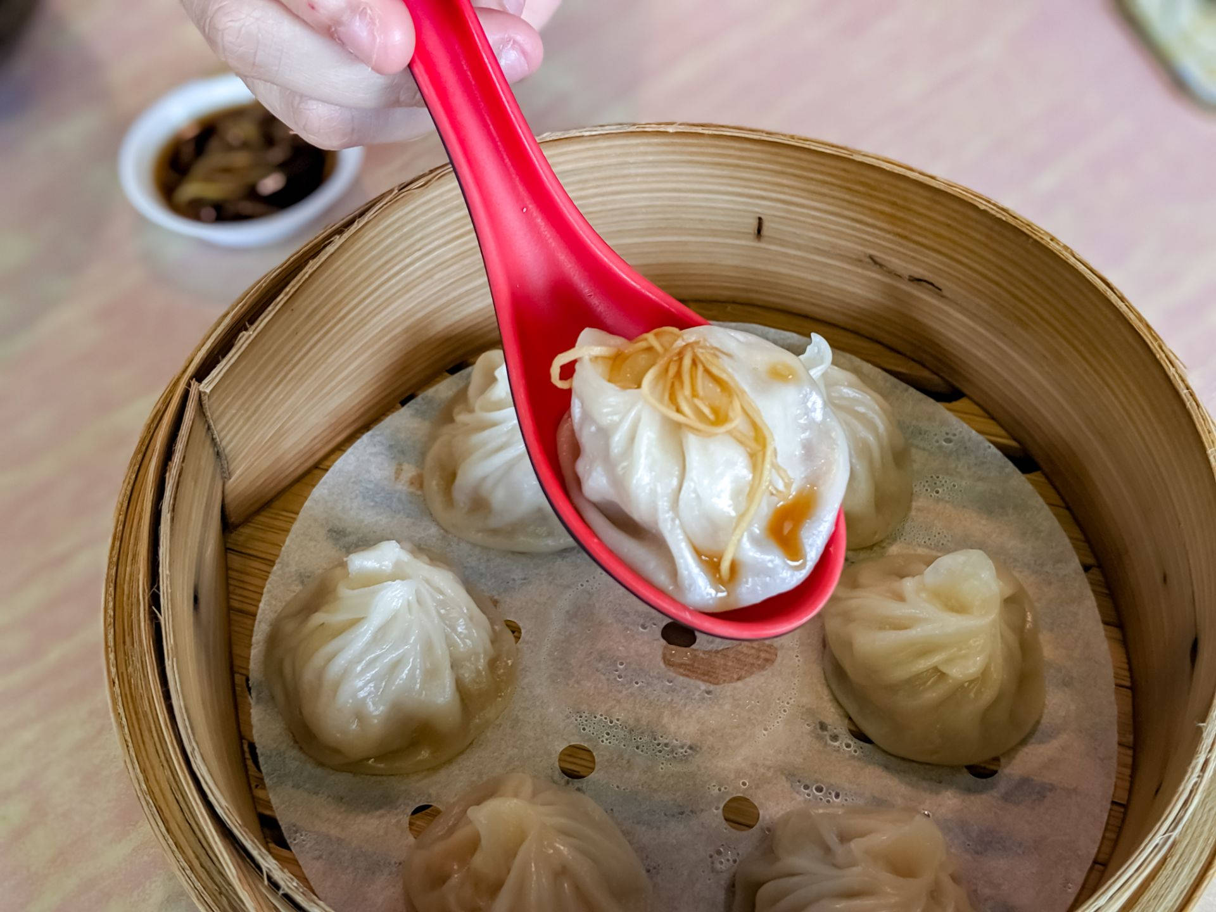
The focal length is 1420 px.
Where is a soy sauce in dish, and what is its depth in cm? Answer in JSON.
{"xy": [239, 167], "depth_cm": 49.1}
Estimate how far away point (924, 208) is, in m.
0.403
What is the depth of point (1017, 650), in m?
0.387
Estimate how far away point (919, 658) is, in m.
0.386
